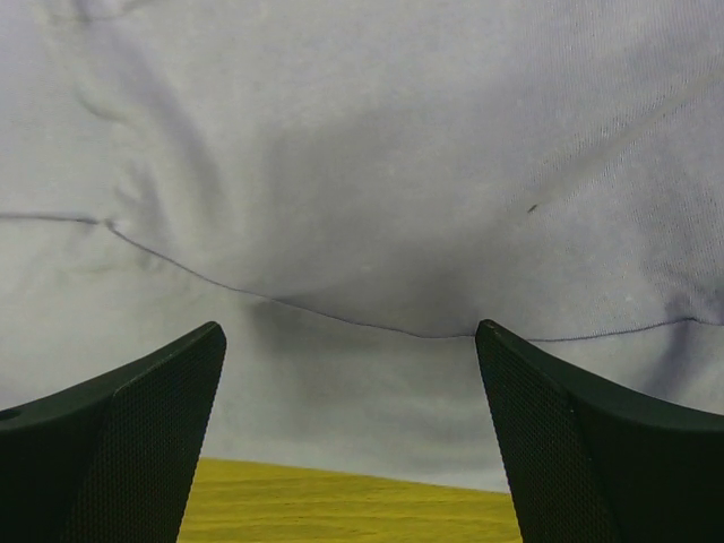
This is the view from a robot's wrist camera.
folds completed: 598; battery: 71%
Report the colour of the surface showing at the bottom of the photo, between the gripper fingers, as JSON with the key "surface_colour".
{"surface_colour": "yellow"}
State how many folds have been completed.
598 folds
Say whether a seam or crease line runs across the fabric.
Yes, a thin dark line runs across the fabric.
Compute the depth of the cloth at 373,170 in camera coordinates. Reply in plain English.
The cloth at 373,170 sits about 0.146 metres away.
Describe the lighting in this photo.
The lighting is rather dim, with soft shadows.
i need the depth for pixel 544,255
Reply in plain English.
I'd estimate 0.147 metres.
